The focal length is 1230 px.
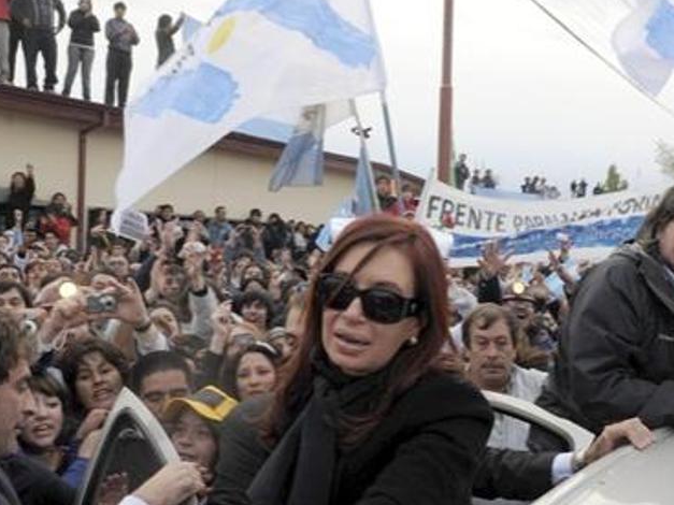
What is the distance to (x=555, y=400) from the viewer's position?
3574mm

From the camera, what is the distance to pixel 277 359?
200 inches

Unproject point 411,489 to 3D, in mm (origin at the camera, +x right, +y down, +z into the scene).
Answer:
(132, 422, 2193)

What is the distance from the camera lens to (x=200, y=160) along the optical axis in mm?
19944

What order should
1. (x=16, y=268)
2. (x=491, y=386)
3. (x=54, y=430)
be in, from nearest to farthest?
(x=54, y=430)
(x=491, y=386)
(x=16, y=268)

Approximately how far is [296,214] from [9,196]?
24.3 feet

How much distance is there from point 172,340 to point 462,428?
4717mm

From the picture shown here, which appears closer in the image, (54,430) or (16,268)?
(54,430)

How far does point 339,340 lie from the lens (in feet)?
7.75

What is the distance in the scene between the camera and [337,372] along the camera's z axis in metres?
2.37

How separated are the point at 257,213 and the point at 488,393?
48.4 feet

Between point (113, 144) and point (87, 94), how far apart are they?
2.86ft

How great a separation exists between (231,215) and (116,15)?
13.7 feet

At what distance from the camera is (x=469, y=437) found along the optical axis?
2312 millimetres

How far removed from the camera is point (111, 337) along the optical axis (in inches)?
255

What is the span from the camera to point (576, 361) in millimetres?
3119

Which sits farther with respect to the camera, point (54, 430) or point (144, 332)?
point (144, 332)

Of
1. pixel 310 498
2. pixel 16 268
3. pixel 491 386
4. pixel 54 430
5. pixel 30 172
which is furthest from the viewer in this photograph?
pixel 30 172

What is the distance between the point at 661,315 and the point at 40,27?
14.1 m

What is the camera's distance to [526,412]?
3.51 m

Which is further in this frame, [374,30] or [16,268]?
[16,268]

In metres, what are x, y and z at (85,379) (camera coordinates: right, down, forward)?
(-1.01, 0.51, 4.94)

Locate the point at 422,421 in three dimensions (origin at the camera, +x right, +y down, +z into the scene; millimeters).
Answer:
(158, 312, 2272)
